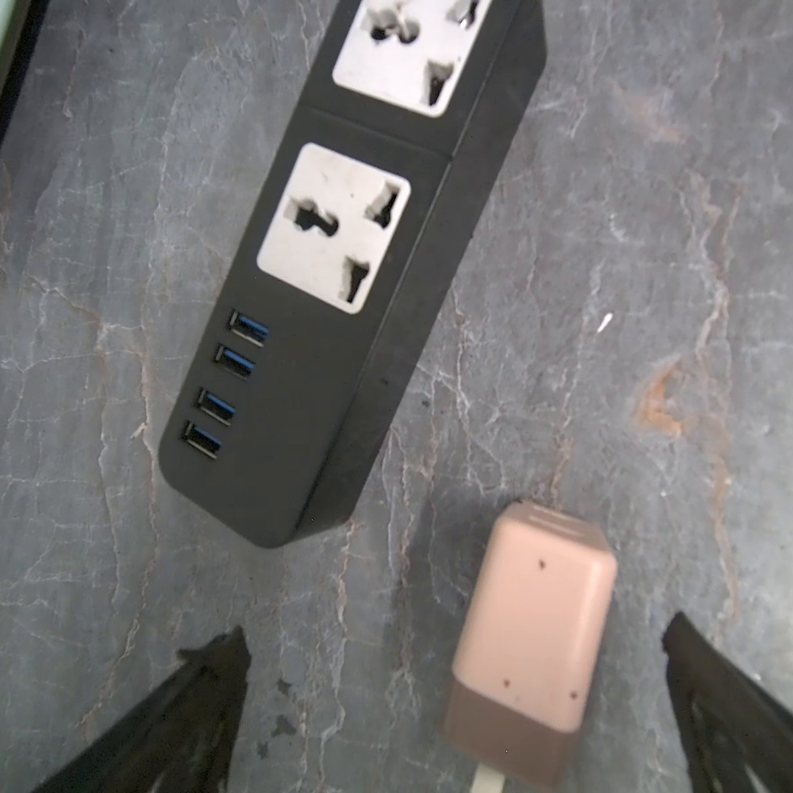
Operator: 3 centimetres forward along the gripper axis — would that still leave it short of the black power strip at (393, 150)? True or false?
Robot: true
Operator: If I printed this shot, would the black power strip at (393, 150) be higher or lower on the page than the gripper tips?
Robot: higher
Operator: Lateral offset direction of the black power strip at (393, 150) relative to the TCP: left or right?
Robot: left
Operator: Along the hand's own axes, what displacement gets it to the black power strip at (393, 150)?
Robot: 1.5 centimetres left, 9.0 centimetres up, 6.4 centimetres forward
